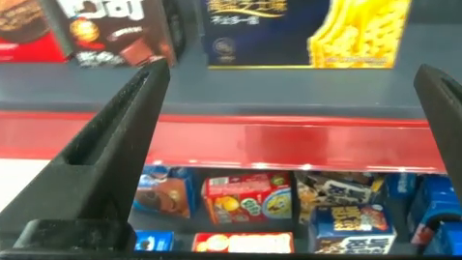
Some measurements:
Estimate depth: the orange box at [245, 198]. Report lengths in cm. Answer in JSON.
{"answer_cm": 56}
